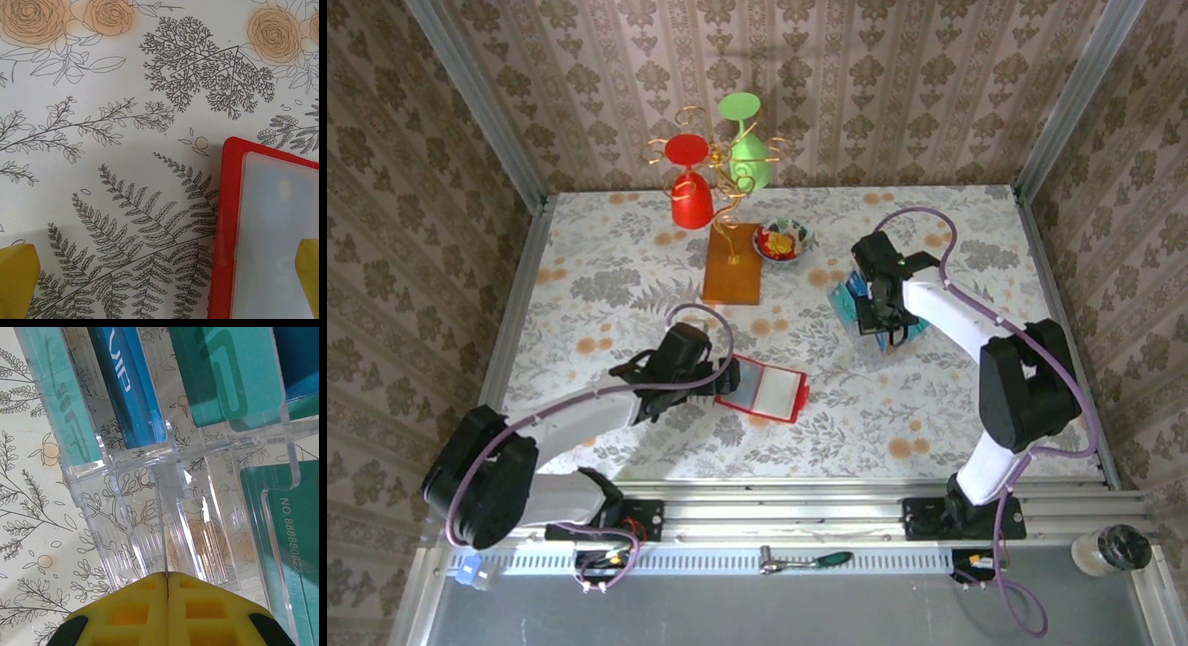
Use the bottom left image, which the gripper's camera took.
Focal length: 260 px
1. Of the two, the surface at (242, 559) and the credit cards @ (235, 381), which one is farther back?
the surface at (242, 559)
2. Of the two, the surface at (217, 601) and the surface at (45, 387), which one is farther back?
the surface at (45, 387)
3. Of the two, the surface at (11, 630) and the surface at (65, 348), which one is farther back?
the surface at (11, 630)
4. Camera distance of the surface at (188, 450)?
approx. 15.4 centimetres
5. What depth does the camera see the surface at (239, 526) at?
approx. 15.8 centimetres
